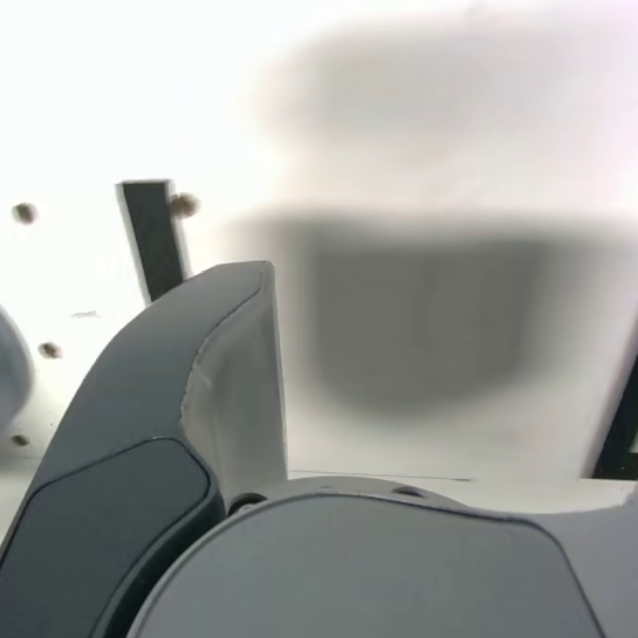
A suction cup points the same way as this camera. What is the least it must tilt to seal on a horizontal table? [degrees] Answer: 34 degrees
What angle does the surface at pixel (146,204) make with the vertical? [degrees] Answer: 90 degrees
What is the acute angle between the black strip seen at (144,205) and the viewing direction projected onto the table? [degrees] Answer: 6 degrees
